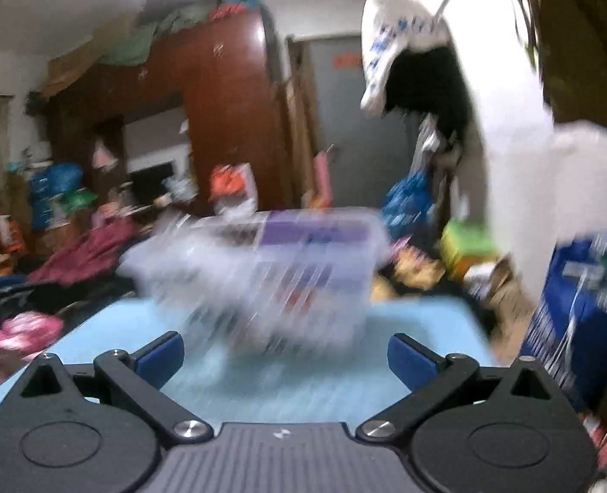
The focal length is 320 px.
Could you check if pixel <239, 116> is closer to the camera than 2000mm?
no
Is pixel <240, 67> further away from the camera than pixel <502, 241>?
yes
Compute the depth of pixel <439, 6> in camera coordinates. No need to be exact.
1087mm
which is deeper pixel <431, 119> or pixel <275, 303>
pixel <431, 119>
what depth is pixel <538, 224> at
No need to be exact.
738mm
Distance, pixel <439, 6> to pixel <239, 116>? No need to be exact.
1728mm
